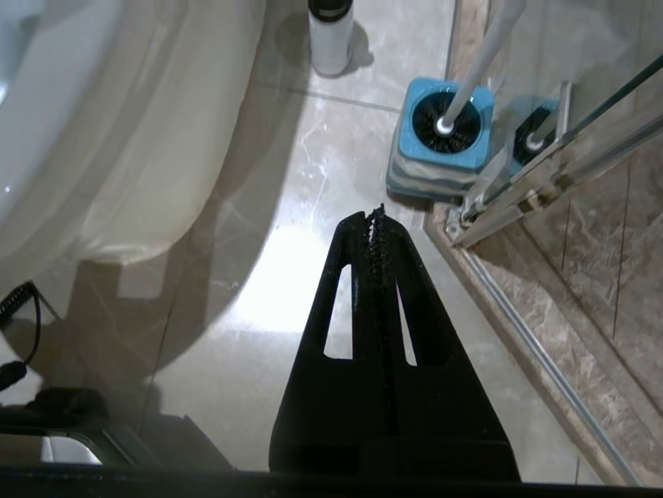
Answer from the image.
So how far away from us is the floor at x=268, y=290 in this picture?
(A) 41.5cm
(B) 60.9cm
(B) 60.9cm
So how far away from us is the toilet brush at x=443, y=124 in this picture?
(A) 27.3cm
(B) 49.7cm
(B) 49.7cm
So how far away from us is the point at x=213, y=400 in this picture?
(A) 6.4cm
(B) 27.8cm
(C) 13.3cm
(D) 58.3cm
(D) 58.3cm
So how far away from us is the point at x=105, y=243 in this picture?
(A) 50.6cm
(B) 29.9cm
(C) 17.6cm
(A) 50.6cm
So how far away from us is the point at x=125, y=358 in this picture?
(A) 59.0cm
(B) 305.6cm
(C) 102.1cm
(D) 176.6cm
(A) 59.0cm
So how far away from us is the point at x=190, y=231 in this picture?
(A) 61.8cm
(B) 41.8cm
(A) 61.8cm
